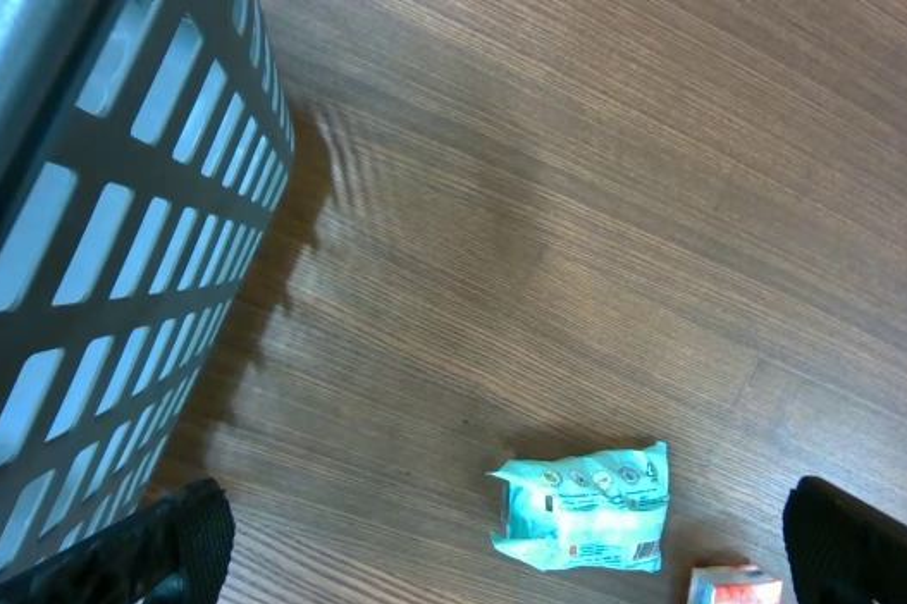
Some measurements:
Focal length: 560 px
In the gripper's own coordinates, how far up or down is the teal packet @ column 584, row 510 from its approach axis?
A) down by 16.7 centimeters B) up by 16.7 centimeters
A)
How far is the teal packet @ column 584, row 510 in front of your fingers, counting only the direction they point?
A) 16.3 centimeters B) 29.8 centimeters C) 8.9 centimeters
A)
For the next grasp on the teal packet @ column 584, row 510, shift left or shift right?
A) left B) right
B)
